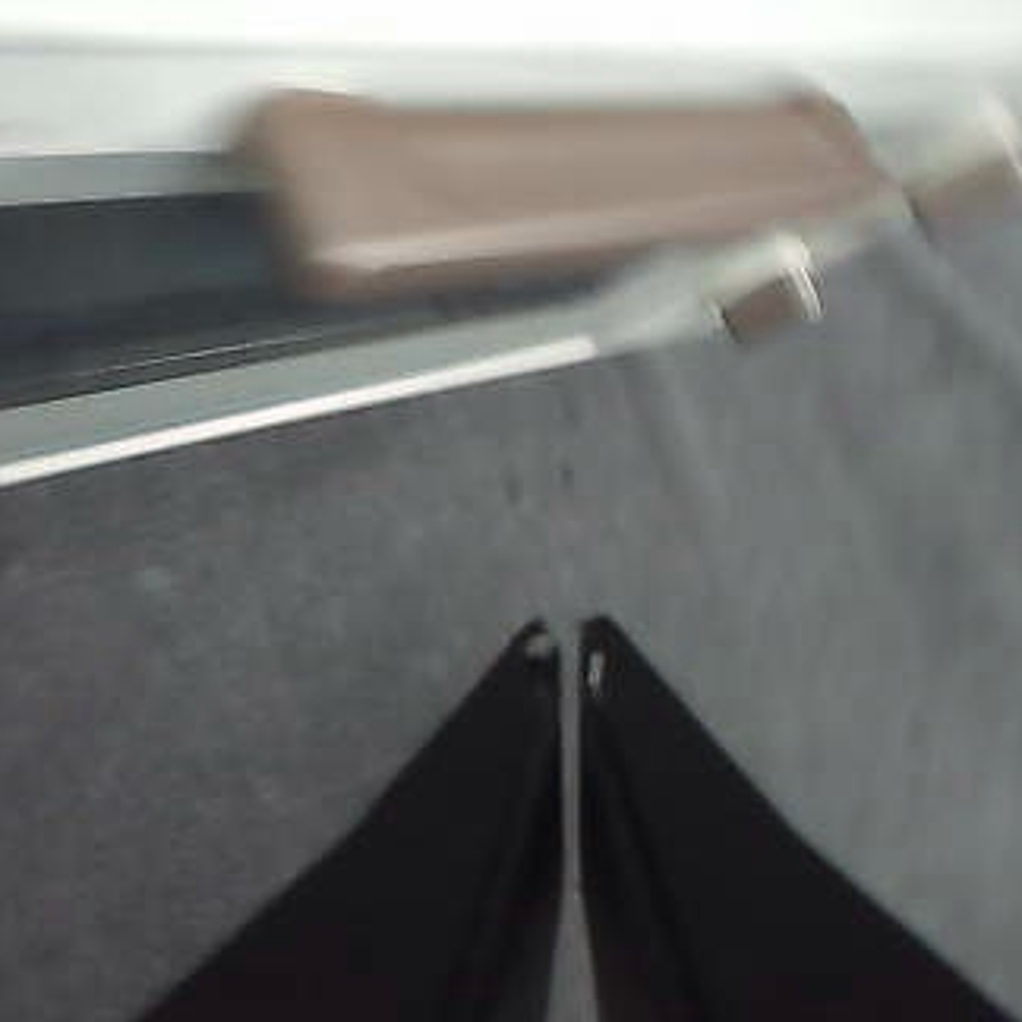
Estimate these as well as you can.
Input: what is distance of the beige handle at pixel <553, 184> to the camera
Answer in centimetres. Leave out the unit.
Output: 20.9
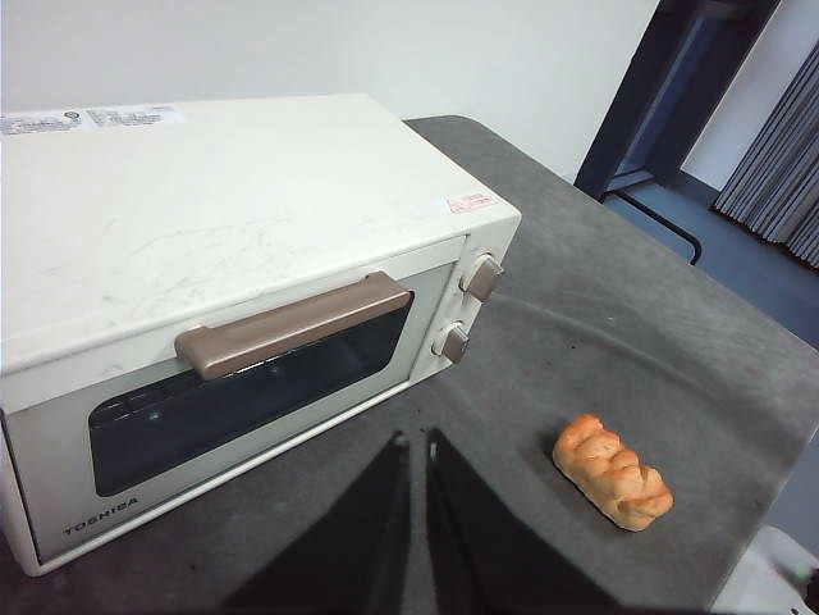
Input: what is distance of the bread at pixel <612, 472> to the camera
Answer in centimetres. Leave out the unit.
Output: 49.9
